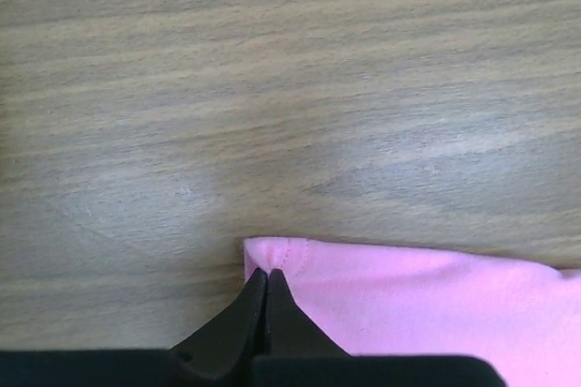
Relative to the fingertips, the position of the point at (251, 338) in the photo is lower.
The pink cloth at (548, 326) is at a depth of 0.166 m.
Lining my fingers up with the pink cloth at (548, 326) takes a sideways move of 0.111 m to the right.
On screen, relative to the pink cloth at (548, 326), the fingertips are higher.
